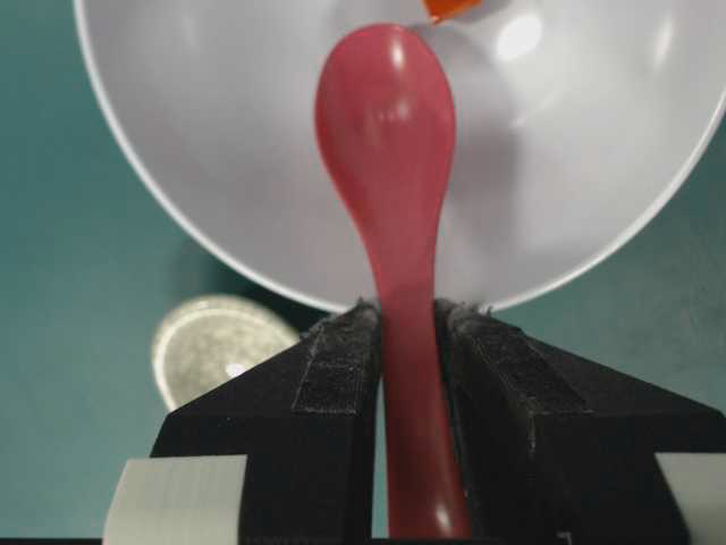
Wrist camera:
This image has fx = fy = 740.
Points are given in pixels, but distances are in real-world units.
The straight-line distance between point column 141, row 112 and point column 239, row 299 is 9.2 centimeters.
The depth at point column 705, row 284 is 24.4 centimeters.
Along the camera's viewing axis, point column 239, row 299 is 26.1 centimeters out.
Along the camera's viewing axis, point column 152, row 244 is 27.8 centimeters out.
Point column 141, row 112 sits 18.3 centimeters from the camera.
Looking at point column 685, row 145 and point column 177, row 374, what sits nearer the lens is point column 685, row 145.
